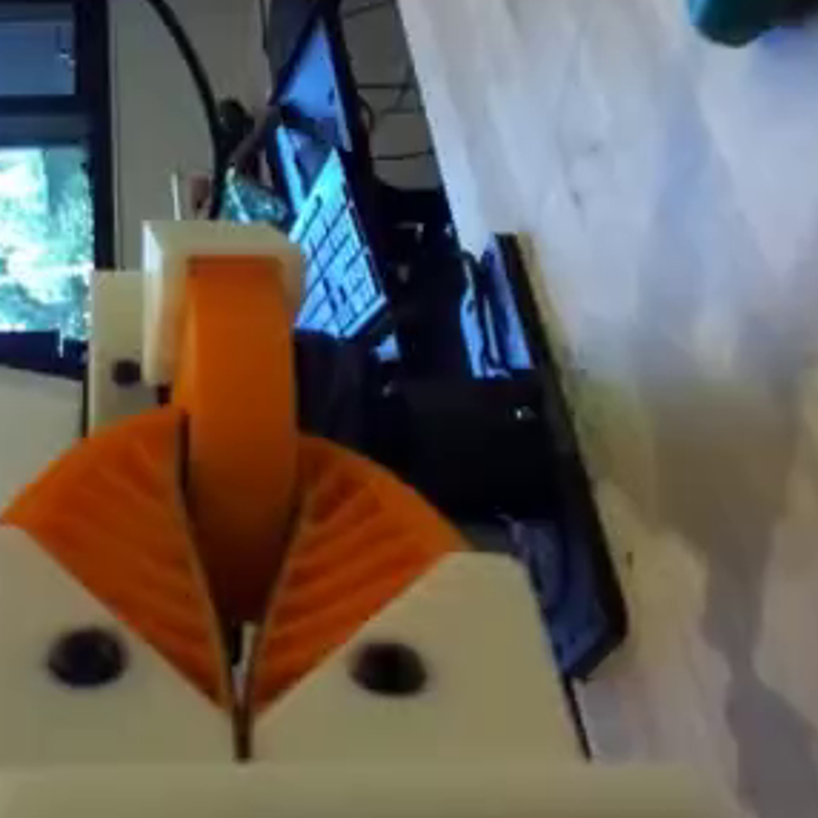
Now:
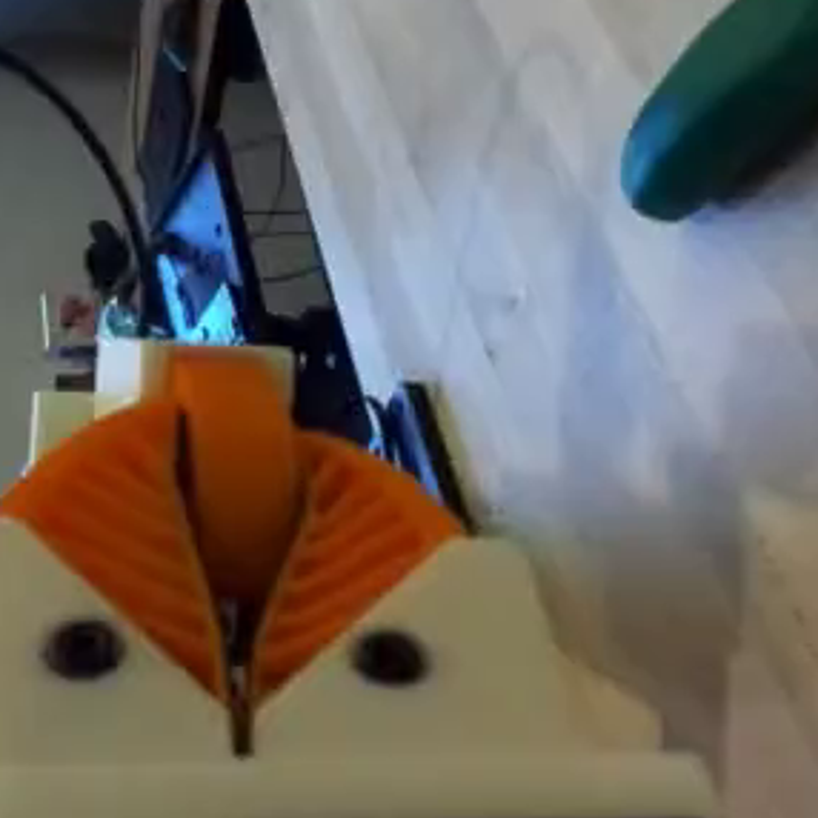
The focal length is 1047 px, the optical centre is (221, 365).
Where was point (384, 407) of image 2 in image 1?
[478, 261]
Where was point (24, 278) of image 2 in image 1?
[153, 161]
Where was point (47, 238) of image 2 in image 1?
[172, 121]
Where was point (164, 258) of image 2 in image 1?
[281, 129]
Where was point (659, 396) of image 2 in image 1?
[726, 229]
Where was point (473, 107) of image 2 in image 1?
out of view
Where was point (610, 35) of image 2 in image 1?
out of view
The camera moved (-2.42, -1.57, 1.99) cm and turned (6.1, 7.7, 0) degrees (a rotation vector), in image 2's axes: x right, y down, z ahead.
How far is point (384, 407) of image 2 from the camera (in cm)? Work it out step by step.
Match in image 1: (478, 261)
Lens distortion: small
Corrected for the turn = (478, 261) rotated by (-6.1, -7.7, 0) degrees = (332, 374)
Shift in x = 332 - 384 = -52 px
Pixels from centre = 332 - 221 = 111 px
Depth = (focal length * move right - pixels from centre * move ahead) / shift = (1047 * (-2.42) - 111 * 1.99) / (-52) = (-2533.74 - 220.89) / (-52) = -2754.63 / (-52) = 53.0 cm
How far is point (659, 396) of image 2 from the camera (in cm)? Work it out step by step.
Match in image 1: (726, 229)
Lens distortion: small
Corrected for the turn = (726, 229) rotated by (-6.1, -7.7, 0) degrees = (559, 346)
Shift in x = 559 - 659 = -100 px
Pixels from centre = 559 - 221 = 338 px
Depth = (focal length * move right - pixels from centre * move ahead) / shift = (1047 * (-2.42) - 338 * 1.99) / (-100) = (-2533.74 - 672.62) / (-100) = -3206.36 / (-100) = 32.1 cm
